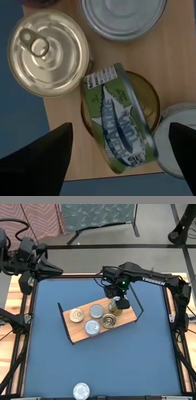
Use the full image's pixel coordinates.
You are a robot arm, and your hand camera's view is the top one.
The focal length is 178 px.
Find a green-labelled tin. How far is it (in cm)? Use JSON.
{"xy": [120, 127], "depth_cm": 11.0}
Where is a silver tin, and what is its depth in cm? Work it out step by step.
Location: (123, 16)
Edge pixels: (86, 20), (157, 20)
Size in pixels = 157 - 86 = 71 px
Physical size ≈ 6.5 cm
Depth = focal length · physical size / size in pixels = 178 · 6.5 / 71 = 16.3 cm
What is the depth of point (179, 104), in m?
0.209
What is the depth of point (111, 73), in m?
0.122
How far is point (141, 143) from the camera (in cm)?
11.1
